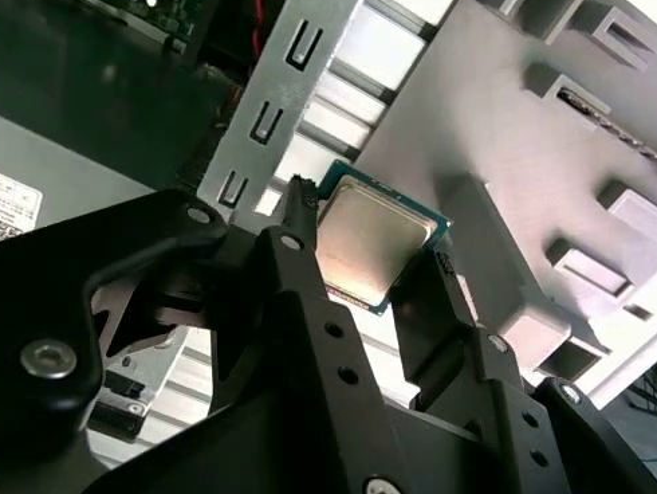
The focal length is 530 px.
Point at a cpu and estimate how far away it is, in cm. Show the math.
Pixel: (366, 239)
Opposite edges: (337, 292), (394, 190)
Size in pixels = sqrt((394 - 337)^2 + (292 - 190)^2) = 117 px
Physical size ≈ 3.3 cm
Depth = focal length * physical size / size in pixels = 530 * 3.3 / 117 = 14.9 cm
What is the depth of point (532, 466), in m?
0.082
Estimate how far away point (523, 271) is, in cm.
23.2
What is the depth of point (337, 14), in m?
0.125
